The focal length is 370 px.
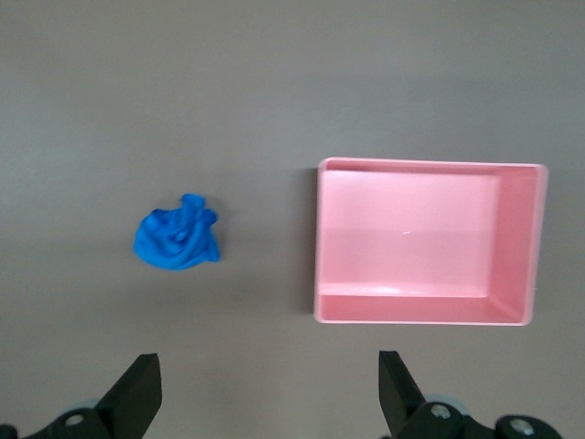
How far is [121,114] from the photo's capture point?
1.979 ft

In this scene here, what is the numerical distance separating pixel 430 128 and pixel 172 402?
65.3 cm

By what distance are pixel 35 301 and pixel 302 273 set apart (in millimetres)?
465

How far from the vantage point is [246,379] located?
656 millimetres

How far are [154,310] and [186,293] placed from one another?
6.3cm

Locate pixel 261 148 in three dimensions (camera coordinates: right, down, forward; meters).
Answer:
(-0.050, -0.117, 0.611)

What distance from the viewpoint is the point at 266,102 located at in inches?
23.68

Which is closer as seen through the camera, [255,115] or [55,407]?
[255,115]

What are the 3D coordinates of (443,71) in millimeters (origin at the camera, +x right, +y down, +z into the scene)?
(245, -239, 596)

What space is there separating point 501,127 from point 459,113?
7.5 cm

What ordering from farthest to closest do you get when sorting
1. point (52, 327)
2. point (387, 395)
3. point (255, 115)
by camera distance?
point (52, 327) → point (255, 115) → point (387, 395)

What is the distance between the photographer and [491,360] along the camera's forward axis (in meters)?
0.654

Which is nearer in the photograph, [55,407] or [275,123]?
[275,123]

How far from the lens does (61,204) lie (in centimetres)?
62.0

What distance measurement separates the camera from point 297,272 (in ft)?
2.079

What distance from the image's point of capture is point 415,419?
0.102m

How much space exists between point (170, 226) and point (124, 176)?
0.122 m

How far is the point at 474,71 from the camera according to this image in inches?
23.48

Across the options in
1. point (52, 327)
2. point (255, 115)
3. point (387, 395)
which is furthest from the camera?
point (52, 327)

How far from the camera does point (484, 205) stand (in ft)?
2.036

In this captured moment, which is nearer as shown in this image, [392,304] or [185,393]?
[392,304]

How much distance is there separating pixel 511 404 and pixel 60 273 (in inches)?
32.96

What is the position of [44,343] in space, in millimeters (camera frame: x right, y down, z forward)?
(-438, 219, 647)
